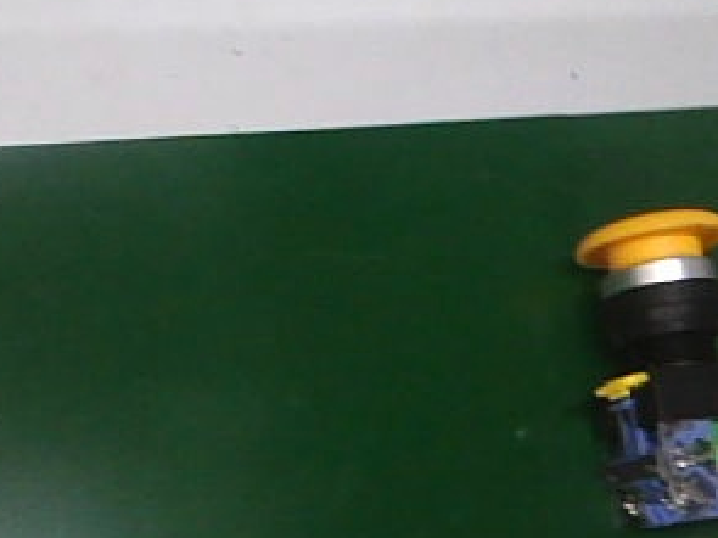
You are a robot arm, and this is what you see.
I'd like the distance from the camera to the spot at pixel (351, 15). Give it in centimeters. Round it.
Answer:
The camera is 42 centimeters from the spot at pixel (351, 15).
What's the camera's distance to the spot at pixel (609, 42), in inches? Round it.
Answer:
I'd estimate 18 inches.
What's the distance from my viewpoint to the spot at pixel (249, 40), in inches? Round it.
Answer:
16 inches or so.
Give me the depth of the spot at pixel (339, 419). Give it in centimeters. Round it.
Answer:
That's 29 centimeters.
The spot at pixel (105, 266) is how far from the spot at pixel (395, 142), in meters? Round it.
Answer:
Close to 0.09 meters.
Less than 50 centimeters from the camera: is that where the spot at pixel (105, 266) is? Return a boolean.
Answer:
true
